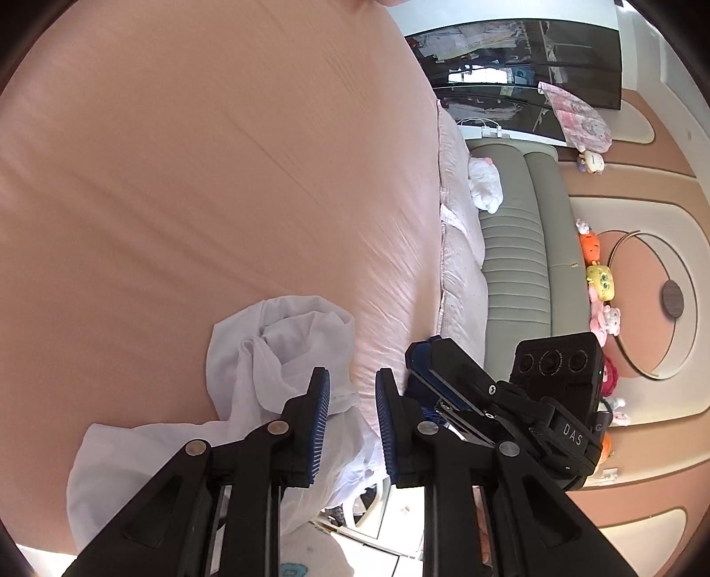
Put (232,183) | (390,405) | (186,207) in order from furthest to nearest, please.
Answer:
(232,183) > (186,207) > (390,405)

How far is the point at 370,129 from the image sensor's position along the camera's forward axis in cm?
41.1

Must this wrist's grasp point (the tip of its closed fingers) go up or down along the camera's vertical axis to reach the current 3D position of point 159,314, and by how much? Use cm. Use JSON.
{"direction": "up", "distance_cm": 2.7}

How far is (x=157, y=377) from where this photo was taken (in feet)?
0.472

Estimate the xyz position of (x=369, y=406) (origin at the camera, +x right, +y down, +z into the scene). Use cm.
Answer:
(2.8, 15.0, 37.5)

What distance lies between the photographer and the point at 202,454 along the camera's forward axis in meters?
0.061

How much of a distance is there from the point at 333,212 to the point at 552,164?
4.988 feet

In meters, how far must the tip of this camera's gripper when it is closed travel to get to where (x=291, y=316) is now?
0.107

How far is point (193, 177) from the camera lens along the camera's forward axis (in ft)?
0.545

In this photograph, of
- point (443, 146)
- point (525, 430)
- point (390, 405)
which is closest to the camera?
point (390, 405)

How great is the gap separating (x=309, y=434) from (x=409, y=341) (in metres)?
0.464

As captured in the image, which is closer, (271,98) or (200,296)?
(200,296)

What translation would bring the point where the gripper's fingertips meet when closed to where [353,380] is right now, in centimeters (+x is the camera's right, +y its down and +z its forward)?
(0.4, 6.7, 21.5)

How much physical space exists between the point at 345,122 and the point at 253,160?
0.204 metres

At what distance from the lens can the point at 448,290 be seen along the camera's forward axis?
0.754 metres

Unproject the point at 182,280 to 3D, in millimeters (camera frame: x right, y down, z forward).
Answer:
(-117, -15, 164)

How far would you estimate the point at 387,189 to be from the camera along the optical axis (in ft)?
1.501

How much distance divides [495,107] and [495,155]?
93.1 cm

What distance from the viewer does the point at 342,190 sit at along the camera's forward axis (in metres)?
0.337

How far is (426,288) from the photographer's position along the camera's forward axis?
630 mm

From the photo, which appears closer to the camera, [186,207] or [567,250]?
[186,207]

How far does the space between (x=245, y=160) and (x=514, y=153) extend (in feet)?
5.014

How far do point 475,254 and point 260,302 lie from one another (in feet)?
3.147

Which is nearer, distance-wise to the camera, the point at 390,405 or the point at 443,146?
the point at 390,405

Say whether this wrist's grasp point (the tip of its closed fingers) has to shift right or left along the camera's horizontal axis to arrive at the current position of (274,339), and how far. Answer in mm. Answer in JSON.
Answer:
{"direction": "left", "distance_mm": 56}

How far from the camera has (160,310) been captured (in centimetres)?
15.0

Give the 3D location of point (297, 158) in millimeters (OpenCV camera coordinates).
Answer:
(-57, -156, 264)
